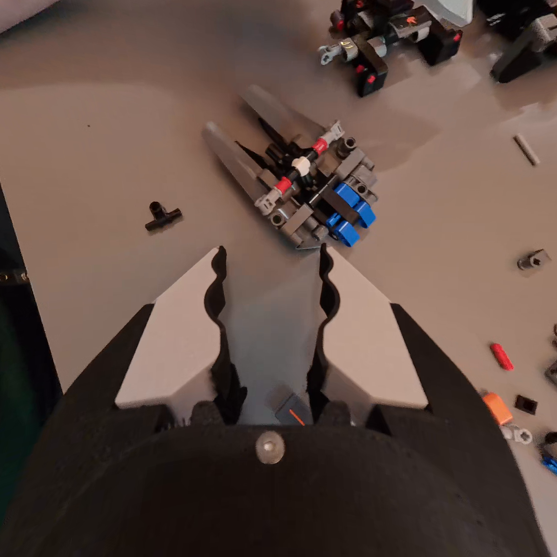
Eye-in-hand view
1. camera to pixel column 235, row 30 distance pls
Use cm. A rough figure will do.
18 cm
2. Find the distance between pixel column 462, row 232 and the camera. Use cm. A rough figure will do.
17 cm
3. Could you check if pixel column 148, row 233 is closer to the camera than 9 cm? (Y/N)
N
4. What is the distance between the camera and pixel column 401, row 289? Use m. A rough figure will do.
0.16 m
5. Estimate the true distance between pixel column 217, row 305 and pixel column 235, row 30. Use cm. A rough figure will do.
21 cm
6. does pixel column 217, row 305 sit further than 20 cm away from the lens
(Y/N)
N
